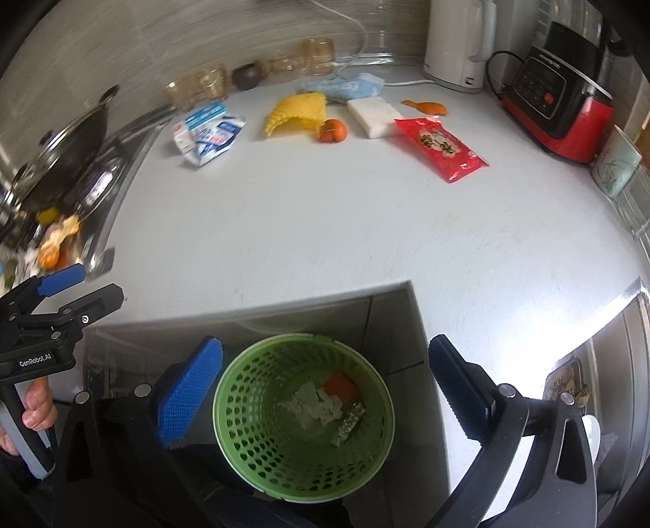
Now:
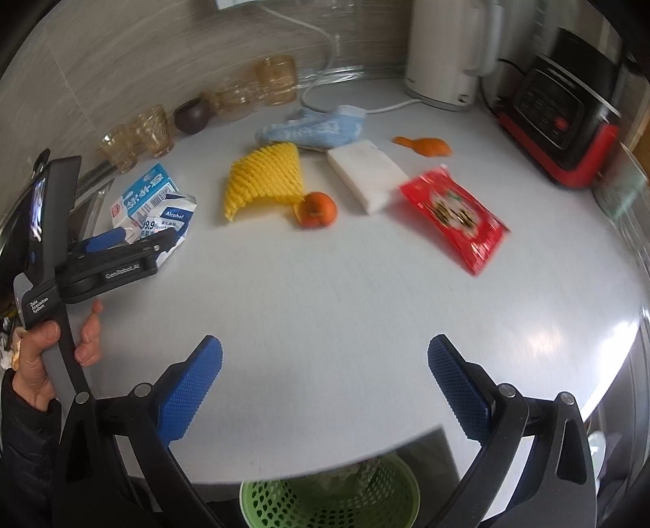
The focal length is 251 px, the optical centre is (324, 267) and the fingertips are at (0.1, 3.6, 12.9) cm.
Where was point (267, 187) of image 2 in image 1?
[298, 113]
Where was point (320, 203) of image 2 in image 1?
[335, 125]
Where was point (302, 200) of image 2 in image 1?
[322, 124]
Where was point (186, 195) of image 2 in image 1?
[238, 117]
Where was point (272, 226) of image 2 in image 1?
[298, 140]
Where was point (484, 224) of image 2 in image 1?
[463, 153]
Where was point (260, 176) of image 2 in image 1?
[294, 106]
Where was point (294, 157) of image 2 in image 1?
[322, 100]
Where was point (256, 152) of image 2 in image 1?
[294, 96]
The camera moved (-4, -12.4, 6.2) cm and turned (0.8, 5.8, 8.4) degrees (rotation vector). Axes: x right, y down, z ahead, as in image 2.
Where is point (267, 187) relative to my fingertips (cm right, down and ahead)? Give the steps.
Same point in image 1: (298, 113)
Lens distortion: too large to triangulate
Estimated depth ≈ 23.8 cm
Right of the camera ≈ -5.7 cm
Down from the camera ≈ -8.0 cm
From the fingertips = (right, down, depth) − fingertips = (-5.7, -8.0, 23.8) − (0.1, 3.6, 12.9) = (-5.8, -11.6, 10.9) cm
Would the fingertips close on that exact spot? no
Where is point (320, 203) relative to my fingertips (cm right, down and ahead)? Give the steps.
Same point in image 1: (335, 125)
Lens distortion: too large to triangulate
Estimated depth ≈ 23.8 cm
Right of the camera = (x − centre x) × depth / focal length = (320 − 324) × 23.8 / 251 = -0.4 cm
Down from the camera = (y − centre y) × depth / focal length = (203 − 267) × 23.8 / 251 = -6.1 cm
From the fingertips = (right, down, depth) − fingertips = (-0.4, -6.1, 23.8) − (0.1, 3.6, 12.9) = (-0.5, -9.7, 10.9) cm
Would the fingertips close on that exact spot? no
